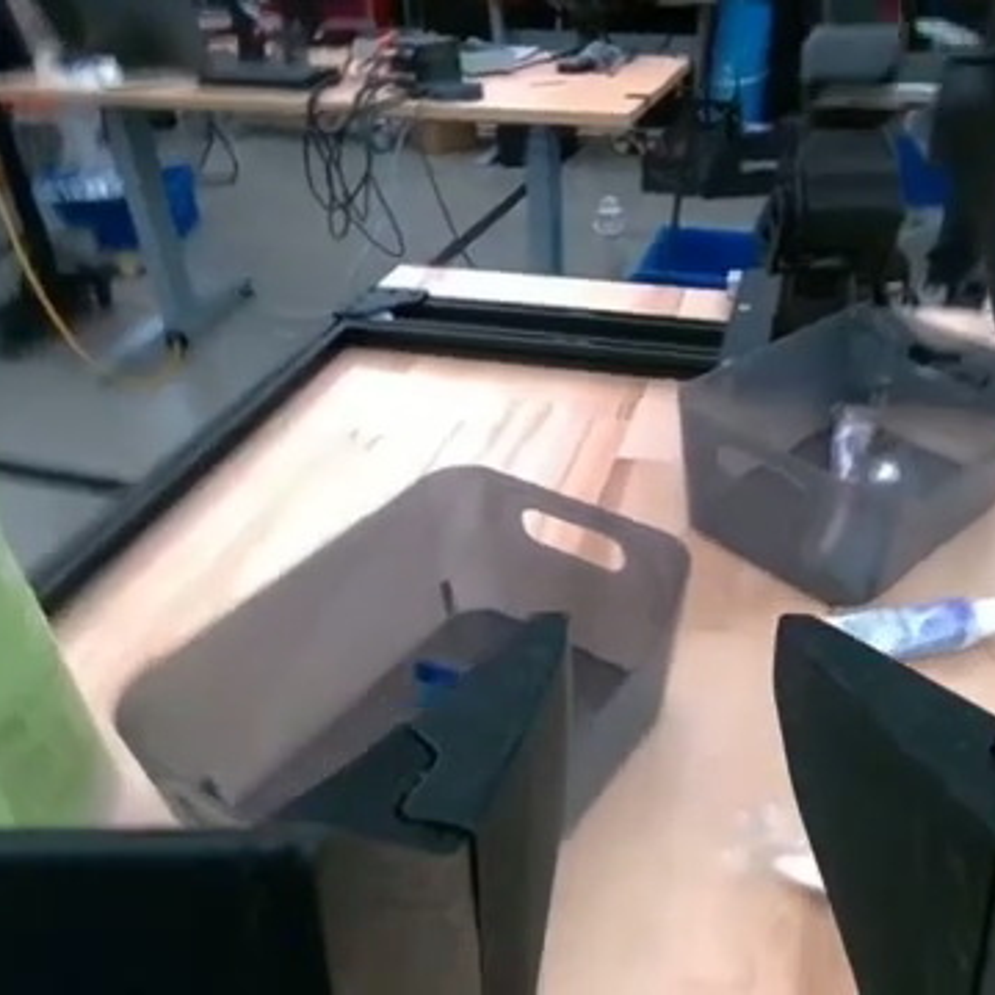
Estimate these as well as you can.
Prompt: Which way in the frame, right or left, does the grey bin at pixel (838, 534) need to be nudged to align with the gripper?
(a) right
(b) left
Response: (b) left

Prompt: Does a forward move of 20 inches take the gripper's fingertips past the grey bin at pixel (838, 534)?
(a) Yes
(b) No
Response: (a) Yes

